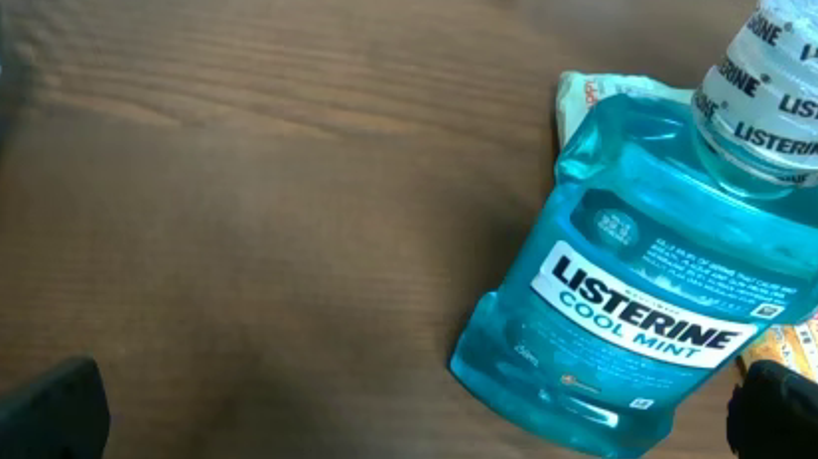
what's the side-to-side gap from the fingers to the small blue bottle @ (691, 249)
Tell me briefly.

Just about 6.7 cm to the right.

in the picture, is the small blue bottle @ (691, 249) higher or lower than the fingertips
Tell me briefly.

In the picture, the small blue bottle @ (691, 249) appears higher than the fingertips.

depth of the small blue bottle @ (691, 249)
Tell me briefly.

Close to 15.4 cm.

